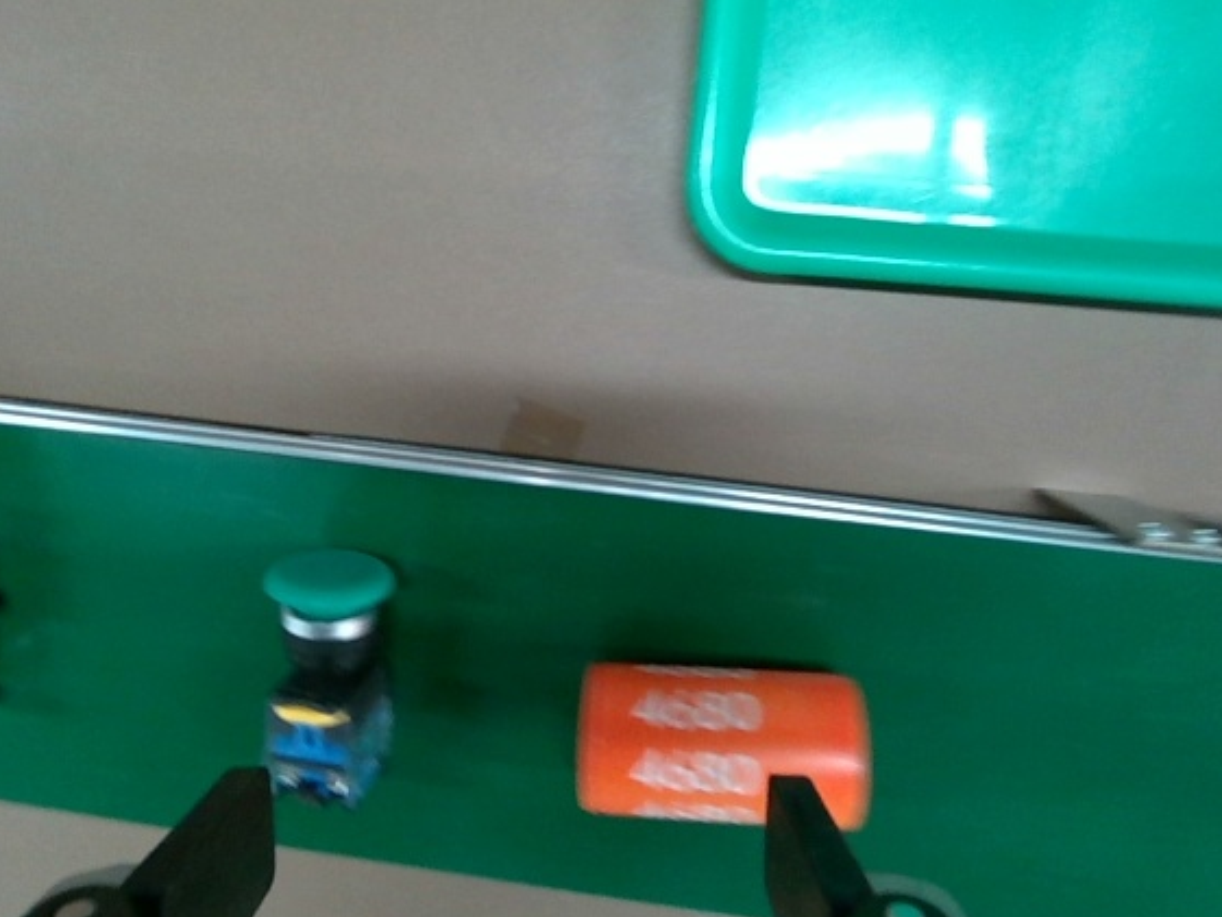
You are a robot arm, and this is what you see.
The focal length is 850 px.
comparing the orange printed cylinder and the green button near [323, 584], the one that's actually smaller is the green button.
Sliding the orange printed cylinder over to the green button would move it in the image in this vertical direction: up.
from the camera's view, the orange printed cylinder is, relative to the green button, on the right.
